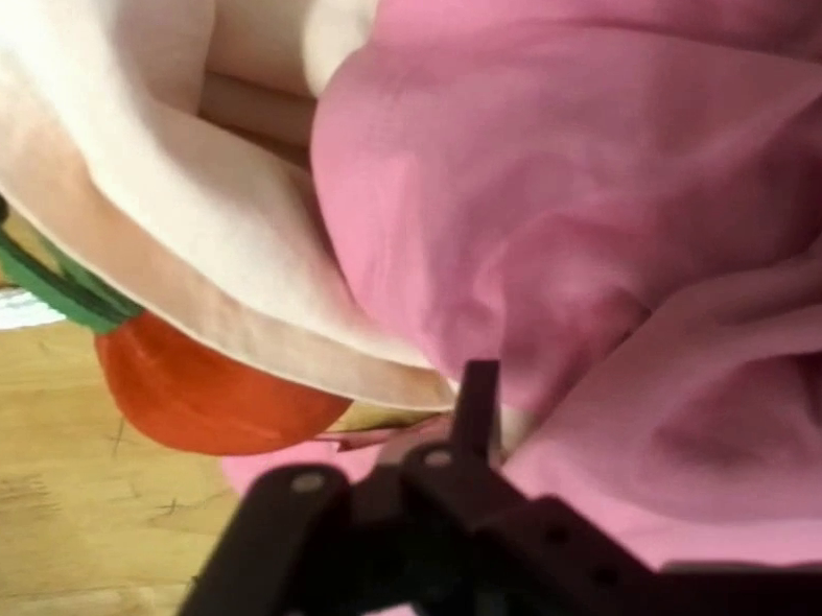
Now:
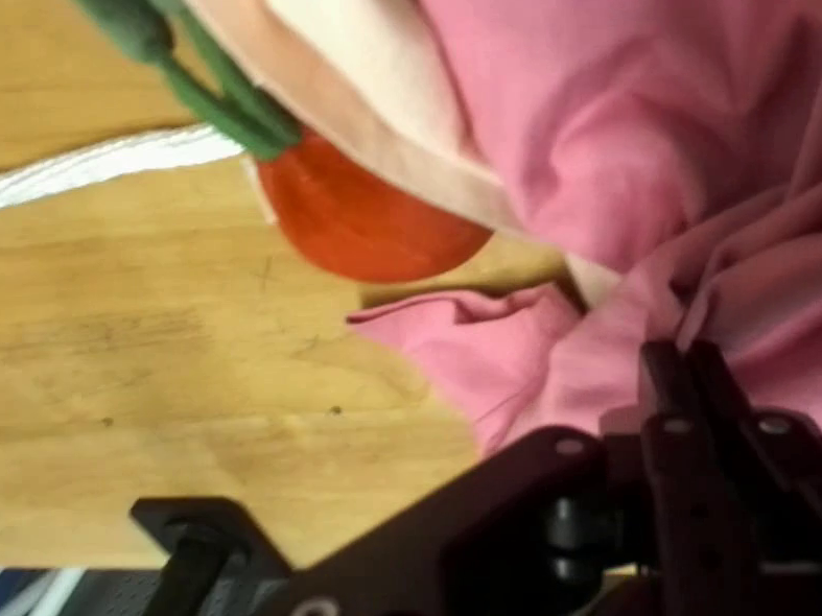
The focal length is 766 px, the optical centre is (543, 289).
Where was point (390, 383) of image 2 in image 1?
hidden
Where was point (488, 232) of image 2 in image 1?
[346, 402]
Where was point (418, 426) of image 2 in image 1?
hidden
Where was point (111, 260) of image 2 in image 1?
out of view
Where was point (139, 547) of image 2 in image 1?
out of view
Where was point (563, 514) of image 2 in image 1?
on the gripper
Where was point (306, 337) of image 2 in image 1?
[163, 503]
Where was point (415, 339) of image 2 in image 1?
hidden
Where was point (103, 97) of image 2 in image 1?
out of view
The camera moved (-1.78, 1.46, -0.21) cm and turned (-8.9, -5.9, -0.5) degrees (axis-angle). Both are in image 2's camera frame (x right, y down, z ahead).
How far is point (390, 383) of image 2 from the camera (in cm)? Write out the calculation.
Match in image 1: hidden, so can't triangulate
Depth by eye ≈ 36.4 cm
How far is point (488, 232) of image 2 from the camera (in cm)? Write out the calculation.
Match in image 1: (346, 402)
Lens distortion: small
Corrected for the turn = (346, 402) rotated by (8.9, 5.9, 0.5) degrees = (430, 280)
Parallax in x = 430 - 488 = -58 px
Pixels from centre = 430 - 543 = -113 px
Depth = (focal length × move right - pixels from centre × move ahead) / parallax = (766 × (-1.78) - (-113) × (-0.21)) / (-58) = (-1363.48 - 23.73) / (-58) = -1387.21 / (-58) = 23.9 cm
